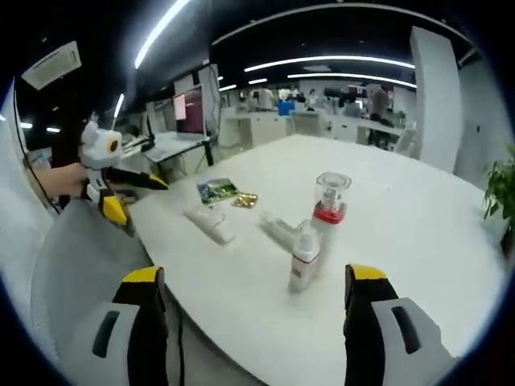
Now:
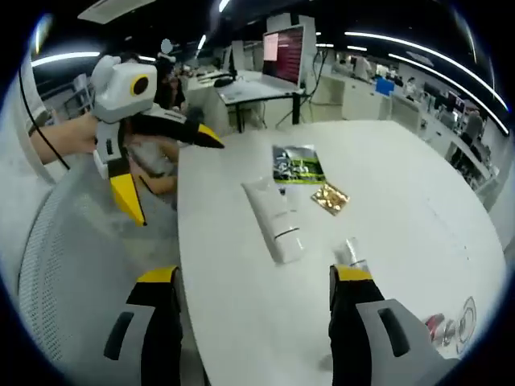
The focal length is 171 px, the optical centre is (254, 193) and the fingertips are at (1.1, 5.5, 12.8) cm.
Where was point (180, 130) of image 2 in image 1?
[138, 179]
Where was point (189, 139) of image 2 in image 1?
[145, 185]
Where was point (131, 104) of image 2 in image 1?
[109, 158]
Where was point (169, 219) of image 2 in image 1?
[138, 244]
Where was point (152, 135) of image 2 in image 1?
[119, 183]
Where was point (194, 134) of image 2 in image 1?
[148, 181]
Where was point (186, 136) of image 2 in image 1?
[142, 183]
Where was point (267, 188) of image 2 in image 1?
[200, 209]
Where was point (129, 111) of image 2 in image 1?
[107, 162]
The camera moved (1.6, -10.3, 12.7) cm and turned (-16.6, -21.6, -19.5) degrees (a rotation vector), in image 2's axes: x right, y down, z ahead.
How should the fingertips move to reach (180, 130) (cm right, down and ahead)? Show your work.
Same point in image 1: (138, 179)
Lens distortion: too large to triangulate
Depth by eye ≈ 21.1 cm
Right of the camera ≈ -10.3 cm
Down from the camera ≈ -8.8 cm
Offset = (right, down, depth) − fingertips = (-10.3, -8.8, 21.1) − (1.1, 5.5, 12.8) = (-11.4, -14.3, 8.3) cm
Would closing now pinch that exact spot? no
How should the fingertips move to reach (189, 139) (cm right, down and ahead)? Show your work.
Same point in image 1: (145, 185)
Lens distortion: too large to triangulate
Depth by eye ≈ 22.1 cm
Right of the camera ≈ -9.2 cm
Down from the camera ≈ -7.7 cm
Offset = (right, down, depth) − fingertips = (-9.2, -7.7, 22.1) − (1.1, 5.5, 12.8) = (-10.3, -13.2, 9.3) cm
Would closing now pinch that exact spot? no
